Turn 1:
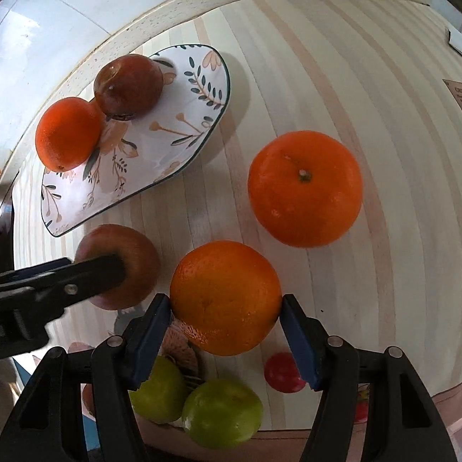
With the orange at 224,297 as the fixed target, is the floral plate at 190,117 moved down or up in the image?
Down
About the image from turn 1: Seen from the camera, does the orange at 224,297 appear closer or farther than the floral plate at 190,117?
Closer
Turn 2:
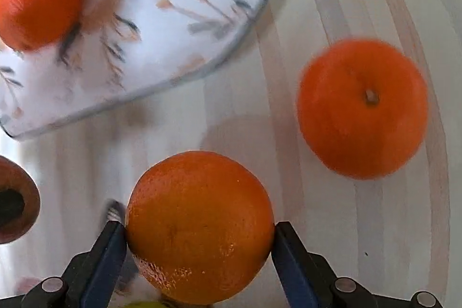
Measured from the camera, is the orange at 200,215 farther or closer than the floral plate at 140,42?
Closer
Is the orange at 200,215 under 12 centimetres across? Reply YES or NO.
YES
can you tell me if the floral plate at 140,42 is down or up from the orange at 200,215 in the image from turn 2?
Up
